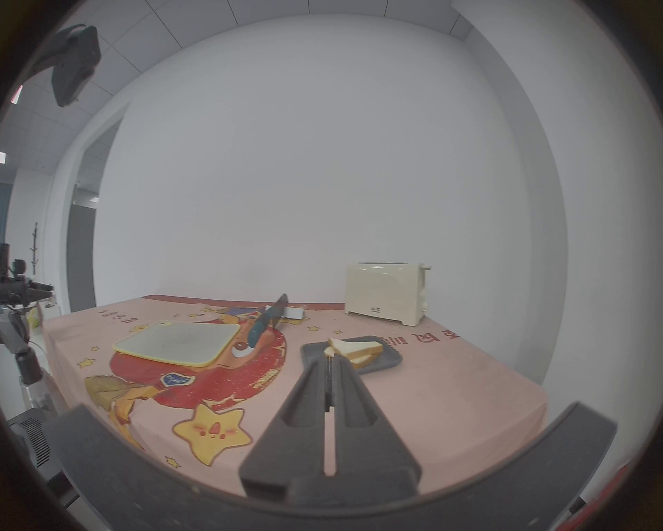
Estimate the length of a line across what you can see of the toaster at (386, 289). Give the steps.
Physical span ≈ 15.3 cm
Endpoints: (385, 318), (388, 262)
Span in the image = √((388 - 385)² + (318 - 262)²) = 56 px
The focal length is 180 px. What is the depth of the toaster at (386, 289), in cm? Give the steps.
Depth = focal length × physical span / span in the image = 180 × 15.3 / 56 = 49.2 cm
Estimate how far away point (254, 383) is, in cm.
21.4
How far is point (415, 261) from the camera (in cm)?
68.3
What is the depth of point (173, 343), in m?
0.275
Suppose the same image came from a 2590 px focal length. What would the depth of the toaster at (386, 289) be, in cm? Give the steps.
Depth = focal length × physical span / span in the image = 2590 × 15.3 / 56 = 707.6 cm
